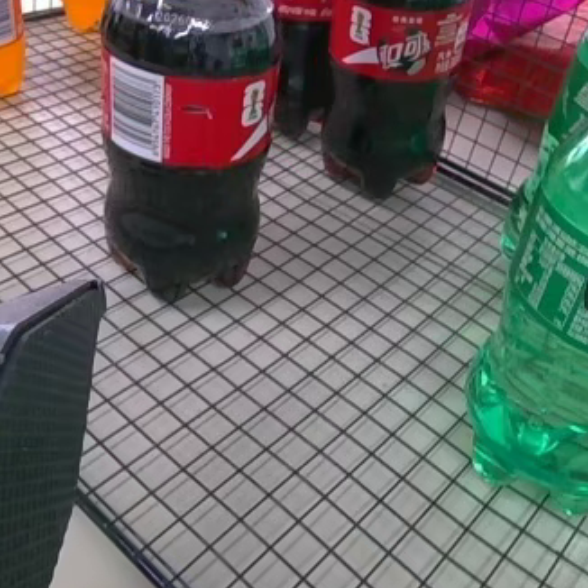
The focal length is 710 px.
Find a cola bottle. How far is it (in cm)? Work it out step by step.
Position in the image: (186, 27)
Endpoints: (106, 69), (277, 66)
Span in the image = √((277 − 106)² + (69 − 66)²) = 171 px
True span ≈ 5.8 cm
Depth = focal length × true span / span in the image = 710 × 5.8 / 171 = 24.1 cm
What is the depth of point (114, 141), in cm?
25.3
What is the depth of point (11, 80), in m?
0.394
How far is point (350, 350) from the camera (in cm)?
28.2
